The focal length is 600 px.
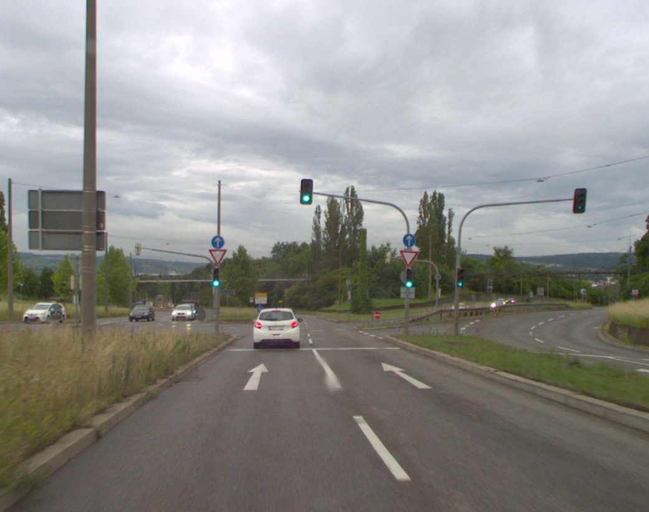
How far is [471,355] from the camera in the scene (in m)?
16.0

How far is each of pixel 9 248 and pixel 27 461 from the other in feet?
151

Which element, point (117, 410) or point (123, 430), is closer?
point (123, 430)

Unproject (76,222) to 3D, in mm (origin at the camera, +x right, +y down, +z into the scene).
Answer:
(-6545, -860, 15237)

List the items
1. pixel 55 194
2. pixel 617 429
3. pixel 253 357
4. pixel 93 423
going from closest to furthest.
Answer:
pixel 93 423 → pixel 617 429 → pixel 55 194 → pixel 253 357

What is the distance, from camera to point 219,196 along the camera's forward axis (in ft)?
173

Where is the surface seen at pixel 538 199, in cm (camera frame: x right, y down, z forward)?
(890, -230, 2691)

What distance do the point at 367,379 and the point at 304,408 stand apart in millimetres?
3817

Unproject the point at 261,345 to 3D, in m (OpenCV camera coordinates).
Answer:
(-2.32, 3.10, 20.78)

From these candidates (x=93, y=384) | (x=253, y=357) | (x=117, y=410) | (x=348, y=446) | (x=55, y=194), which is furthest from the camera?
(x=253, y=357)

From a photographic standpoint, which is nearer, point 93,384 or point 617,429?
point 617,429

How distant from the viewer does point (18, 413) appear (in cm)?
574

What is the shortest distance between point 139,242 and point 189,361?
1395 inches

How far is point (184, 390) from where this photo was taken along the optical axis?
10.6 metres

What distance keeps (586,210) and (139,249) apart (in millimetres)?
33167

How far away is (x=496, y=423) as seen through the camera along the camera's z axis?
25.4ft

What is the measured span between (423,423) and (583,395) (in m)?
2.90

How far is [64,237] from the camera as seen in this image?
15.3 m

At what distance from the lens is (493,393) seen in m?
10.5

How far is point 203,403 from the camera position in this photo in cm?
929

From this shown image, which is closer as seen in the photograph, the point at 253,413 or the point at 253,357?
the point at 253,413

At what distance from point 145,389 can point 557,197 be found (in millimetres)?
21873

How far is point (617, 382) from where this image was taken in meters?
10.3
